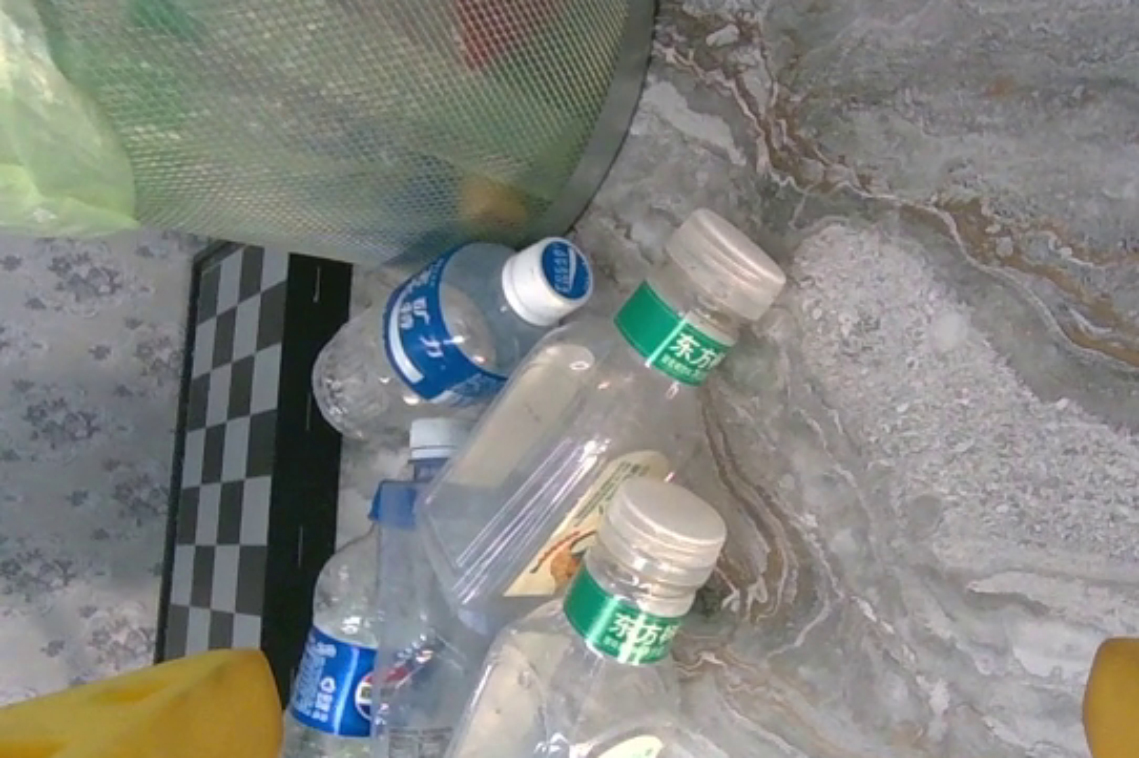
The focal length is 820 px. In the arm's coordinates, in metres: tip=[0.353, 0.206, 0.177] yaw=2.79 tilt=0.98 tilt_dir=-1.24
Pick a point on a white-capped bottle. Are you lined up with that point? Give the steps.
White-capped bottle: pixel (562, 731)
Spot straight below the gripper: (1116, 624)
Gap right in the picture ≈ -0.153 m
Gap up in the picture ≈ -0.031 m
Picture right, in the arm's axes = (cos(yaw), sin(yaw)) = (cos(2.79), sin(2.79)) = (-0.939, 0.344)
Picture up, in the arm's axes = (-sin(yaw), cos(yaw)) = (-0.344, -0.939)
Move = gap right × picture right + gap up × picture up = -0.153 × (-0.939, 0.344) + (-0.031) × (-0.344, -0.939) = (0.154, -0.024) m
Target = tip + move = (0.353, 0.206) + (0.154, -0.024) = (0.507, 0.182) m
Length of the move = √(0.154² + (-0.024)²) = 0.156 m
Lined up (within 0.02 m)? 0.156 ≥ 0.02, so no
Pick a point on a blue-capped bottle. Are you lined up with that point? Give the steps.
Blue-capped bottle: pixel (454, 330)
Spot straight below the gripper: (1116, 624)
Gap right in the picture ≈ -0.209 m
Gap up in the picture ≈ 0.113 m
Picture right, in the arm's axes = (cos(yaw), sin(yaw)) = (cos(2.79), sin(2.79)) = (-0.939, 0.344)
Picture up, in the arm's axes = (-sin(yaw), cos(yaw)) = (-0.344, -0.939)
Move = gap right × picture right + gap up × picture up = -0.209 × (-0.939, 0.344) + 0.113 × (-0.344, -0.939) = (0.157, -0.178) m
Target = tip + move = (0.353, 0.206) + (0.157, -0.178) = (0.510, 0.028) m
Length of the move = √(0.157² + (-0.178)²) = 0.237 m
Lined up (within 0.02 m)? 0.237 ≥ 0.02, so no
